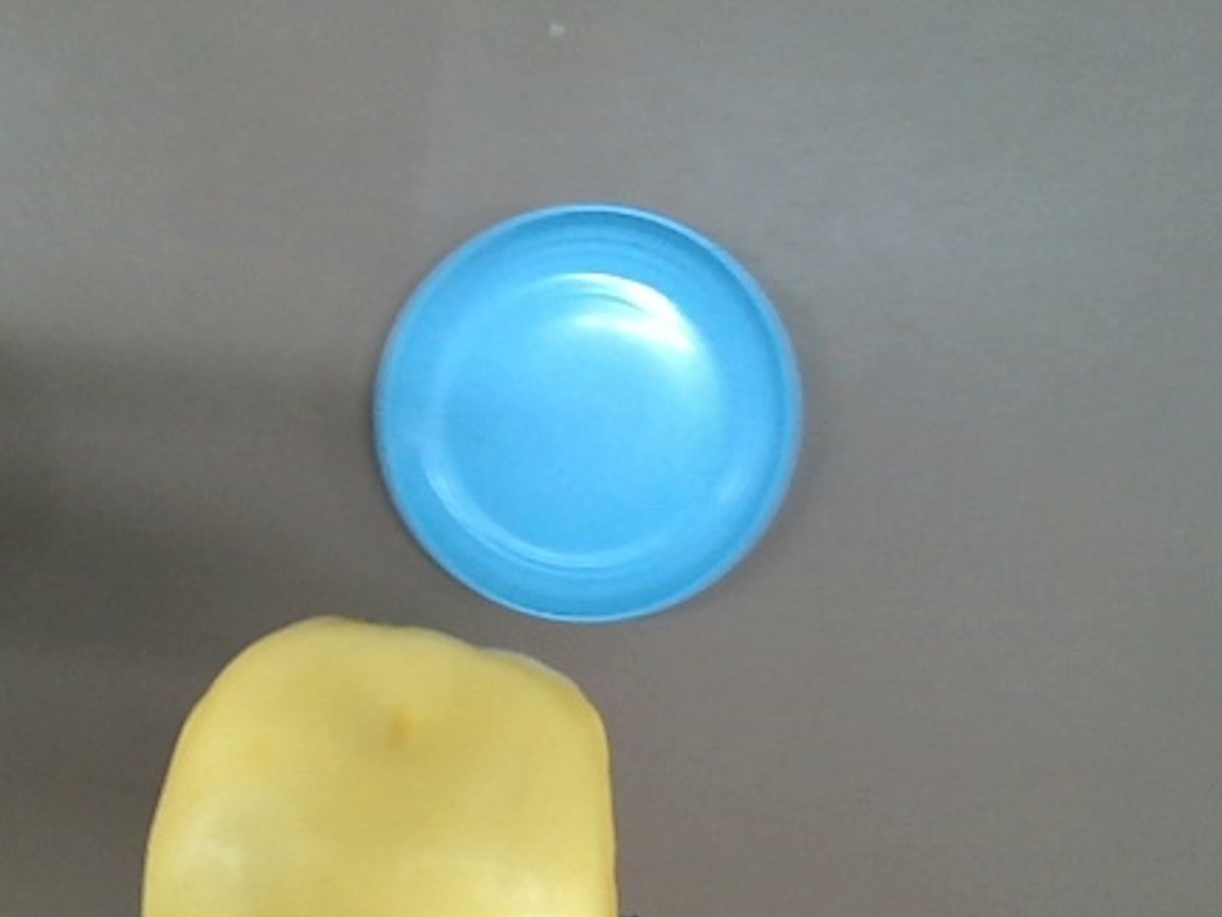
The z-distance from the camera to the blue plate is 53 centimeters.
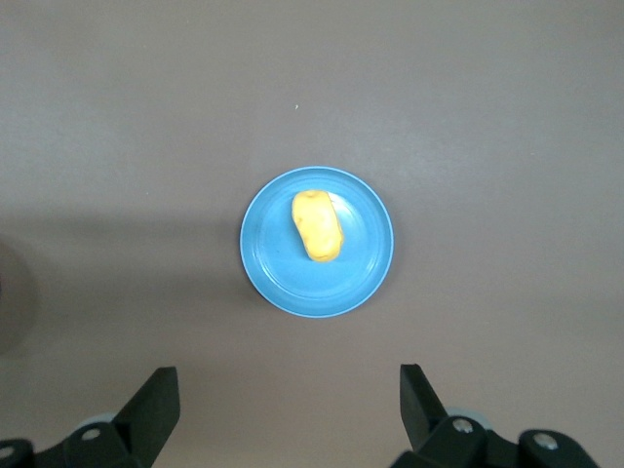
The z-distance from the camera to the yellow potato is 45 centimeters.
